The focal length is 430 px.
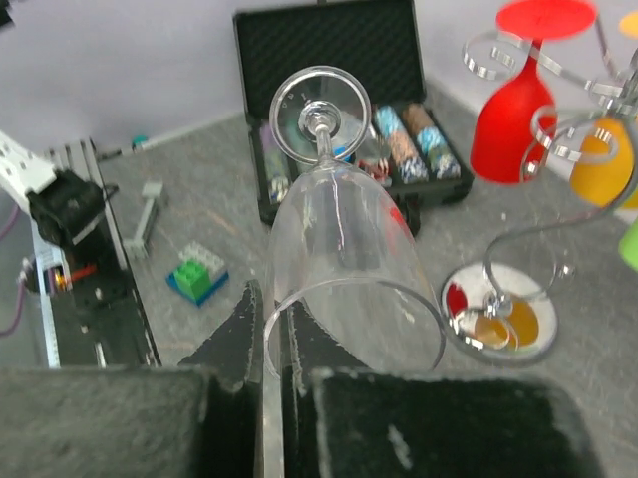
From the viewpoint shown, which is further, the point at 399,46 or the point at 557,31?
the point at 399,46

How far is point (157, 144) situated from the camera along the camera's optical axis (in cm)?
81.4

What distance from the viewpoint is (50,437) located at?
1.15 inches

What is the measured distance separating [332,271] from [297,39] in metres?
0.749

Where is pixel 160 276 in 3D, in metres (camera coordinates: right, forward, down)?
(-0.233, 0.616, 0.055)

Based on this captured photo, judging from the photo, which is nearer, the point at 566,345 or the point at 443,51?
the point at 566,345

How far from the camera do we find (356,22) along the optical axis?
0.788 meters

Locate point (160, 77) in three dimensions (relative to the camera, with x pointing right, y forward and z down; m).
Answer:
(-0.309, 0.815, -0.317)

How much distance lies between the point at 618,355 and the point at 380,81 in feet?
1.829

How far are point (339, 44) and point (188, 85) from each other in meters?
0.310

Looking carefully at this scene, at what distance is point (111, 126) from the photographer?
0.833 m

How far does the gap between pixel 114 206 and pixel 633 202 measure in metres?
0.702

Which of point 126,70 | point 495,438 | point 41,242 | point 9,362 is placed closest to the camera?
point 495,438

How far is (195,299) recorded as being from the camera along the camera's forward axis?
0.569m

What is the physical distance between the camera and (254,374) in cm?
7.4

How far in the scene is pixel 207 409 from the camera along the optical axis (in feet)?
0.115

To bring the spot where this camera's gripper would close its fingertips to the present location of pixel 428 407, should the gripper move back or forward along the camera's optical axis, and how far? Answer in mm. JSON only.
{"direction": "back", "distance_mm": 116}

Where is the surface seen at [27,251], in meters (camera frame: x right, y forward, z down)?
(-0.466, 0.645, 0.020)

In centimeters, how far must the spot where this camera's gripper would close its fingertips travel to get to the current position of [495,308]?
47.9

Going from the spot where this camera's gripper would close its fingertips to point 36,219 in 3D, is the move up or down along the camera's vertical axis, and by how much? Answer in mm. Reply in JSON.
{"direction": "up", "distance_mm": 42}

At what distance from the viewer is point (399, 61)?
80.6cm

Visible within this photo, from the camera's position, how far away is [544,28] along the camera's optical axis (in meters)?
0.373

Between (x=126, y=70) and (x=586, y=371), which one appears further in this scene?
(x=126, y=70)

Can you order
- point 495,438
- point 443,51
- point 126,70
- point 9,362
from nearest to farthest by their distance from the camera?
point 495,438 < point 9,362 < point 126,70 < point 443,51

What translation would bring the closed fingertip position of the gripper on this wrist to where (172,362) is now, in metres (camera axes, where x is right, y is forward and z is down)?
(-0.170, 0.382, 0.140)

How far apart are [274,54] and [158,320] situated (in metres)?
0.509

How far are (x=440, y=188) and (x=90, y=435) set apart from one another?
672 millimetres
